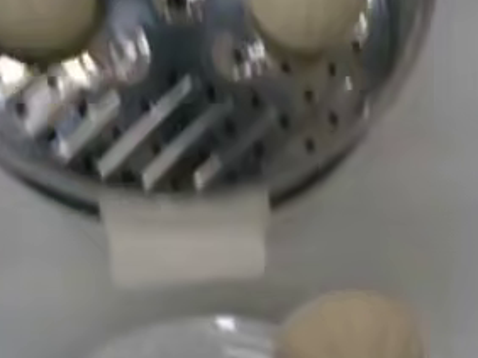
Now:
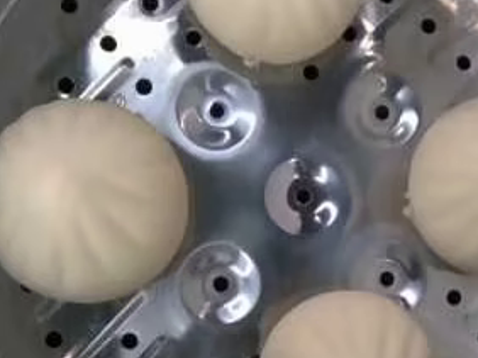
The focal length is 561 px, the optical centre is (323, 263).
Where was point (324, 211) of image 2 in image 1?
[192, 10]
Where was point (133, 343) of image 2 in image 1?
[55, 83]
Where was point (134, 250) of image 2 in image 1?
[58, 3]
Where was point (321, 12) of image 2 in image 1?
out of view
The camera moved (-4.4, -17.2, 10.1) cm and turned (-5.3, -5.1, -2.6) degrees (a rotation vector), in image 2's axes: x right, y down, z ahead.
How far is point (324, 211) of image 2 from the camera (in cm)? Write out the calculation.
Match in image 1: (192, 10)
Lens distortion: small
With the camera's turn undone = (192, 10) rotated by (5.3, 5.1, 2.6) degrees = (252, -55)
Parallax in y = -55 - 211 = -266 px
Pixels from centre = -55 - 263 = -318 px
Depth = (focal length * move down - pixels from centre * move ahead) / parallax = (561 * (-17.2) - (-318) * 10.1) / (-266) = (-9649.2 - (-3211.8)) / (-266) = -6437.4 / (-266) = 24.2 cm
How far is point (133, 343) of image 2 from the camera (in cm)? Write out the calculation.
Match in image 1: (55, 83)
Lens distortion: small
With the camera's turn undone = (55, 83) rotated by (5.3, 5.1, 2.6) degrees = (115, 21)
Parallax in y = 21 - 343 = -322 px
Pixels from centre = 21 - 263 = -242 px
Depth = (focal length * move down - pixels from centre * move ahead) / parallax = (561 * (-17.2) - (-242) * 10.1) / (-322) = (-9649.2 - (-2444.2)) / (-322) = -7205 / (-322) = 22.4 cm
